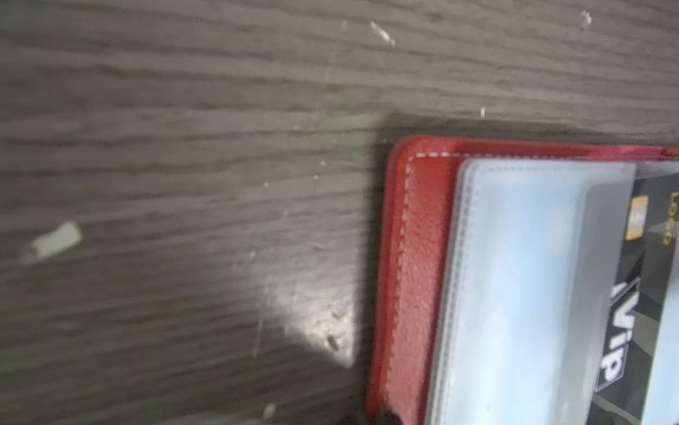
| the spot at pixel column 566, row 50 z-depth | 10 cm |
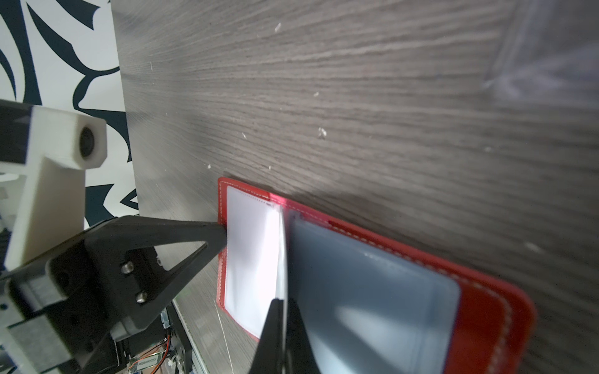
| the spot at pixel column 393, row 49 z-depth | 6 cm |
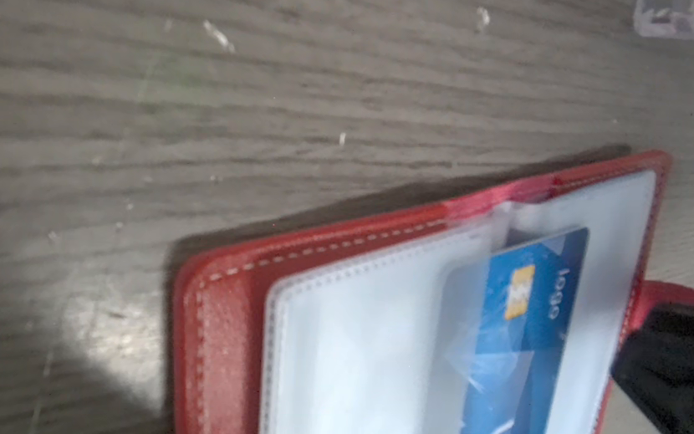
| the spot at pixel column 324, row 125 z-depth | 9 cm |
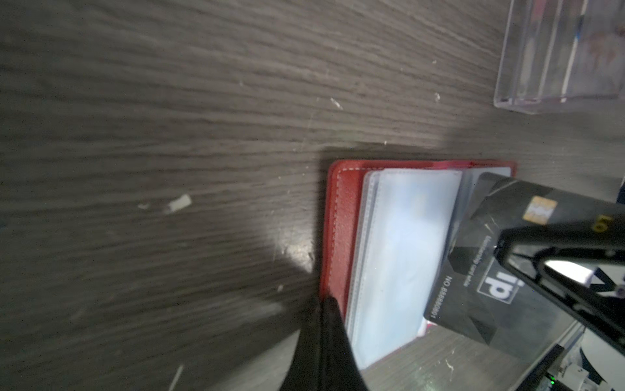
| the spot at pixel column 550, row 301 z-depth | 10 cm |
